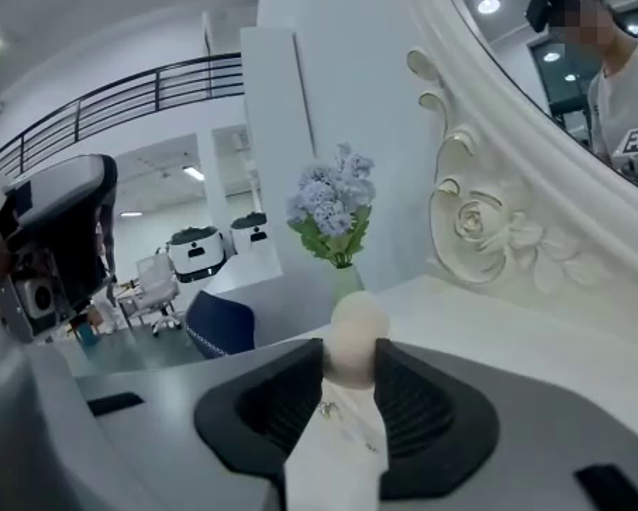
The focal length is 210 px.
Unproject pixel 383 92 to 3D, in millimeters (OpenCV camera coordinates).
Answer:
(104, -286, 298)

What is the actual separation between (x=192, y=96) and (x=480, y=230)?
373.4 cm

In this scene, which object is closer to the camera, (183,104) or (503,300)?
(503,300)

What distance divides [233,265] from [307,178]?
118.4 cm

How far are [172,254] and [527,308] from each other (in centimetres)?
236.5

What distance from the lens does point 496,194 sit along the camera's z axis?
0.158 meters

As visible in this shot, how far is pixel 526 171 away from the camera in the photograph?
0.120m

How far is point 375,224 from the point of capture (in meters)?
0.506

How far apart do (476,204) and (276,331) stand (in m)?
0.884

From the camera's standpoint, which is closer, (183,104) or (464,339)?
(464,339)

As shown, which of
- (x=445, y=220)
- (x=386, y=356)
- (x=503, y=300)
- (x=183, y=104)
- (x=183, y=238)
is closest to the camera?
(x=386, y=356)

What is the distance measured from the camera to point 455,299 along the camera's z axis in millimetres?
232

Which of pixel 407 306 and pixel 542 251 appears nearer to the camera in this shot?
pixel 542 251

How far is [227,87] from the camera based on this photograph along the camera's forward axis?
8.103 feet

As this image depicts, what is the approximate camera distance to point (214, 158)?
2.523m

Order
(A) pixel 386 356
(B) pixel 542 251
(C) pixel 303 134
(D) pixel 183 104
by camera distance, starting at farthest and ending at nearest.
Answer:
(D) pixel 183 104 → (C) pixel 303 134 → (B) pixel 542 251 → (A) pixel 386 356

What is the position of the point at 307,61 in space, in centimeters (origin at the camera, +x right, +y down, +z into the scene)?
(-6.8, -68.6, 59.0)

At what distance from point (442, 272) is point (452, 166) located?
0.149 m

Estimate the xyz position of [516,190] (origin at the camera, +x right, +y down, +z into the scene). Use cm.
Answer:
(18.2, -5.8, 14.1)

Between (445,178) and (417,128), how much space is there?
0.103 metres

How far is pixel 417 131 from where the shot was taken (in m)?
0.262

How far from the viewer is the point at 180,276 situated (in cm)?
202.7

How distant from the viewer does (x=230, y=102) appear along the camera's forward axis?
242.6cm
